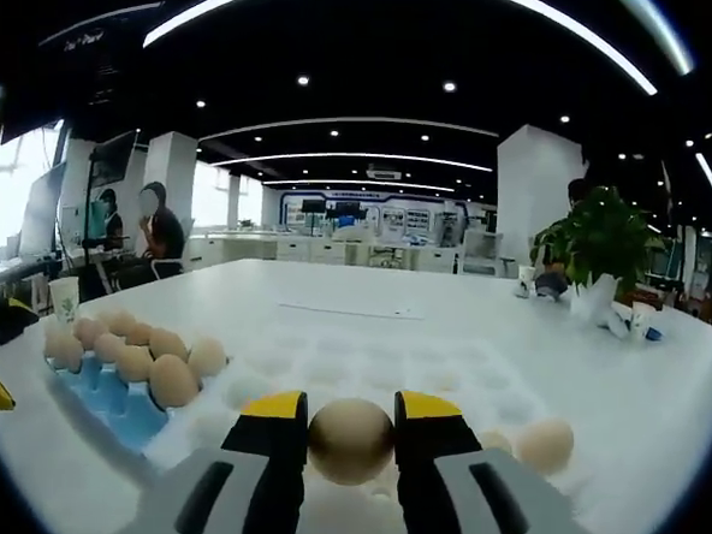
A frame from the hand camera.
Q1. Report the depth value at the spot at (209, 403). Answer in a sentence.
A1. From where the picture was taken, the spot at (209, 403) is about 0.142 m away.

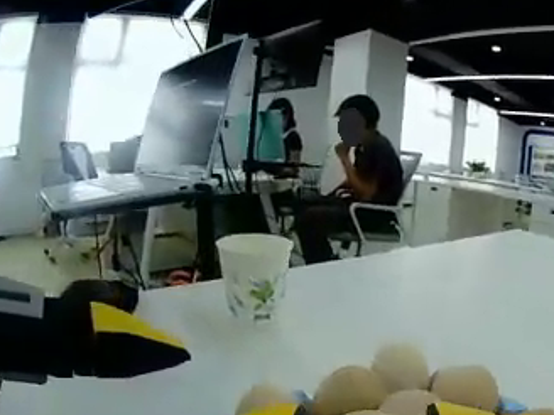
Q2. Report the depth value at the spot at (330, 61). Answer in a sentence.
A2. From where the picture was taken, the spot at (330, 61) is about 4.987 m away.

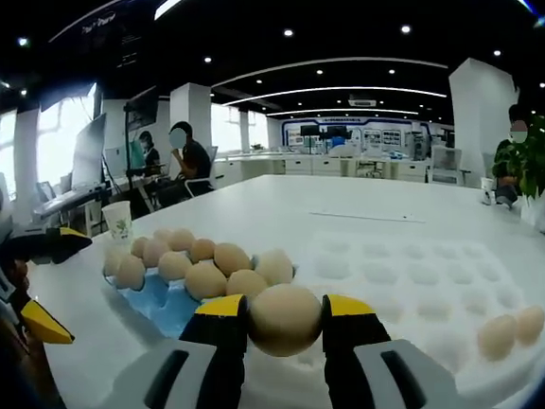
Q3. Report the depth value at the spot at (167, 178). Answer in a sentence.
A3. From where the picture was taken, the spot at (167, 178) is about 2.255 m away.

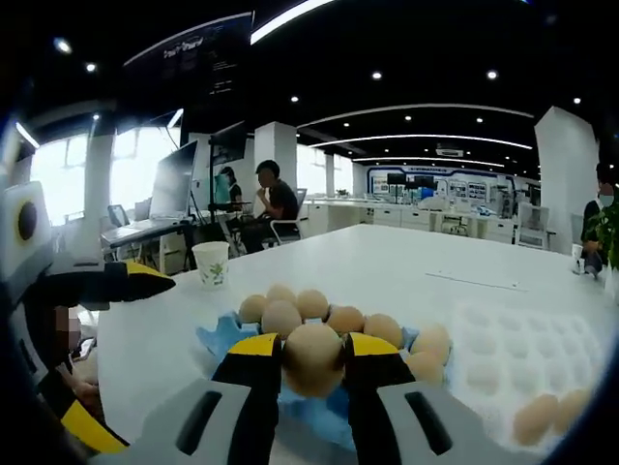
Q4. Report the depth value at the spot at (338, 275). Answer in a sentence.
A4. From where the picture was taken, the spot at (338, 275) is about 0.423 m away.

